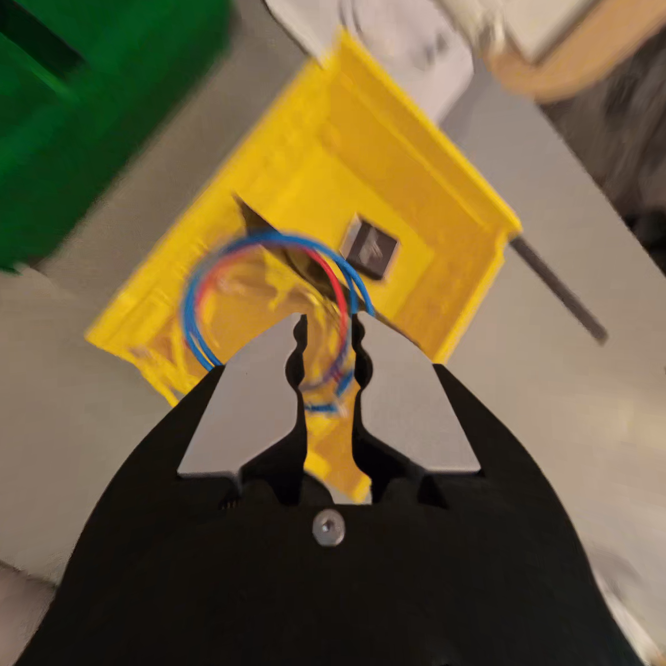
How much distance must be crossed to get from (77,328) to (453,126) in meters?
0.471

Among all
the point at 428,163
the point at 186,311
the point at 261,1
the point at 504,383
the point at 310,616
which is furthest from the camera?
the point at 504,383

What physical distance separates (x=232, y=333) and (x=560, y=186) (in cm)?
49.2

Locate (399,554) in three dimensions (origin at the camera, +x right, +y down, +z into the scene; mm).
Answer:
(11, 37, 47)

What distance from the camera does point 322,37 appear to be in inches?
11.76

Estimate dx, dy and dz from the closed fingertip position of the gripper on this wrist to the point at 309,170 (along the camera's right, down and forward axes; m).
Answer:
(-0.023, -0.169, 0.158)

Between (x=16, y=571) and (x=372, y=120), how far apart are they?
53.0cm

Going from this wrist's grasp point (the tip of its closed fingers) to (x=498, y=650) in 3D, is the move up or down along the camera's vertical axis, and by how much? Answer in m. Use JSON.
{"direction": "down", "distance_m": 0.050}

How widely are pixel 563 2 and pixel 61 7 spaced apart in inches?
15.01

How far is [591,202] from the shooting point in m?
0.420

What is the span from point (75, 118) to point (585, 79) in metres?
0.353

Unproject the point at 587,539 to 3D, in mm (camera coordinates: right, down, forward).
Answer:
(427, 347, 469)

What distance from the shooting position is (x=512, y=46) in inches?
7.98

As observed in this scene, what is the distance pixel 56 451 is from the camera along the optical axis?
0.249 m

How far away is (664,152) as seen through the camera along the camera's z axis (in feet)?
5.058

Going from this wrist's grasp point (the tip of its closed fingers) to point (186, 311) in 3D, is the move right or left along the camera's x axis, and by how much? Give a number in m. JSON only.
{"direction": "left", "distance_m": 0.117}

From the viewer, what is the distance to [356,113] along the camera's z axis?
251mm

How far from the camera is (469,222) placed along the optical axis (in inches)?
11.11

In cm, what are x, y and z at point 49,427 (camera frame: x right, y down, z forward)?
(-25.1, 8.4, 24.7)

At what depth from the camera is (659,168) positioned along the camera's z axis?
1533mm

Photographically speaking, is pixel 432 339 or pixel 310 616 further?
pixel 432 339

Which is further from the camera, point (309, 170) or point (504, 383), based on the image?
point (504, 383)

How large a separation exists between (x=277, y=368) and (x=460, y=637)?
72 mm

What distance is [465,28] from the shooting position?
0.643ft

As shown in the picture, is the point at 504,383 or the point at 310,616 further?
the point at 504,383

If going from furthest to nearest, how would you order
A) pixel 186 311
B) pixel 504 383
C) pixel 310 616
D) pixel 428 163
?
1. pixel 504 383
2. pixel 428 163
3. pixel 186 311
4. pixel 310 616

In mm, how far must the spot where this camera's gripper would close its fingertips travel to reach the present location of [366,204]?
229
